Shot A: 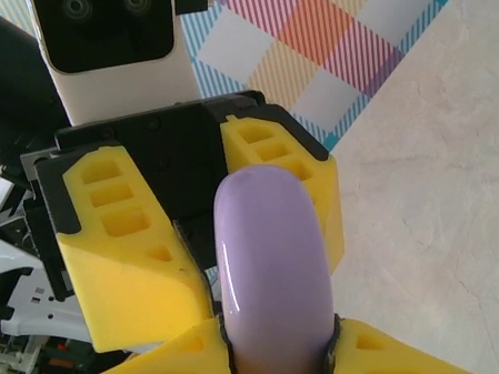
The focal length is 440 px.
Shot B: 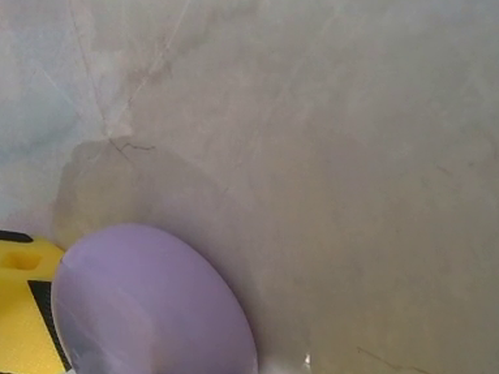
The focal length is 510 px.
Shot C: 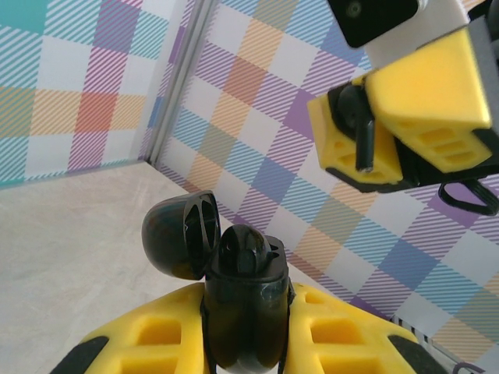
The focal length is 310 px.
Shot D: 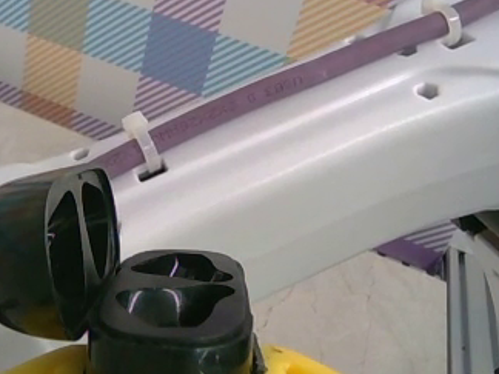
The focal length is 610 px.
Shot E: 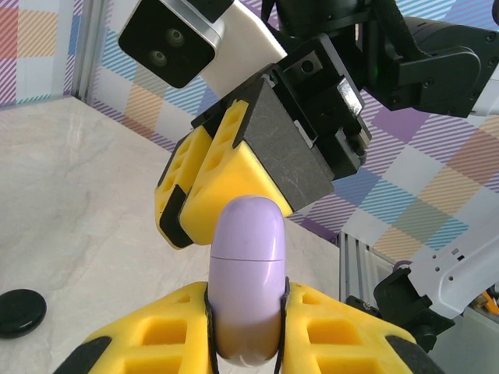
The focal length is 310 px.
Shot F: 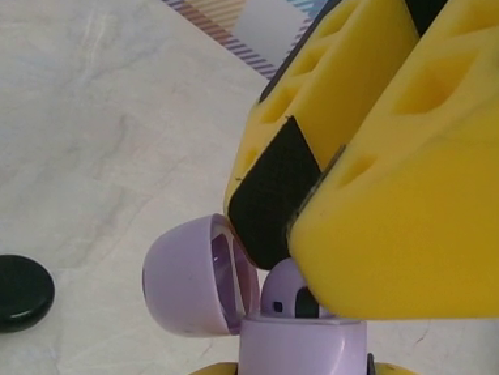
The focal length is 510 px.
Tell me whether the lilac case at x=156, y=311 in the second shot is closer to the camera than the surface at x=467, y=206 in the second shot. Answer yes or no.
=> No
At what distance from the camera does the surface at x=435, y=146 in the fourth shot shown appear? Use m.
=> 0.17
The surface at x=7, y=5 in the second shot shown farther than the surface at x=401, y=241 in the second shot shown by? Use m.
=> 0.05
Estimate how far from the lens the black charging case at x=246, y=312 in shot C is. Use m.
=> 0.07
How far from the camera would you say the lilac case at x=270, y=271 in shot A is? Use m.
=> 0.07
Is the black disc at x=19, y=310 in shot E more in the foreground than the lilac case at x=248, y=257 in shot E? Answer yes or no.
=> No
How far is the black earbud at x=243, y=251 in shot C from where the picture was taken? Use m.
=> 0.07
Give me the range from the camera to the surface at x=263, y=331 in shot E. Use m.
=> 0.07
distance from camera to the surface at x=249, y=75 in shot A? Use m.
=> 0.68
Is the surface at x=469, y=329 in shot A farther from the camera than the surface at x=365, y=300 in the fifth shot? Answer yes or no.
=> No
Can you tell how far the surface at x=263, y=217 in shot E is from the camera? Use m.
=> 0.08
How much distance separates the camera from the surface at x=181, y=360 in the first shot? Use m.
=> 0.07
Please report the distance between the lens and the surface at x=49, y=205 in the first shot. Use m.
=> 0.12
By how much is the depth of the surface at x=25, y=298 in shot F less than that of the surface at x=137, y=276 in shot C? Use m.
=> 0.17
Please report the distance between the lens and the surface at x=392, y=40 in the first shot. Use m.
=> 0.67
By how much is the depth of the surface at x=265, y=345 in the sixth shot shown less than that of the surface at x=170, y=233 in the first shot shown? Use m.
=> 0.03
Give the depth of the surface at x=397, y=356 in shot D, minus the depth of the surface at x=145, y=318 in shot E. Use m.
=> 0.53
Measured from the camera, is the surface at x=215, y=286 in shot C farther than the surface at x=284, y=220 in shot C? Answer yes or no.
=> No
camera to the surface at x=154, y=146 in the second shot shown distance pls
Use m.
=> 0.10
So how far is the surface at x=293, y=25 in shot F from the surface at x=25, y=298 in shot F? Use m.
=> 0.53
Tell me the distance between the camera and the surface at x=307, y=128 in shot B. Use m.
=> 0.07
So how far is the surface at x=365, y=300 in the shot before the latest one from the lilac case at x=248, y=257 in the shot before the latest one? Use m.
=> 0.58
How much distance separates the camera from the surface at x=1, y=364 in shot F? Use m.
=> 0.29
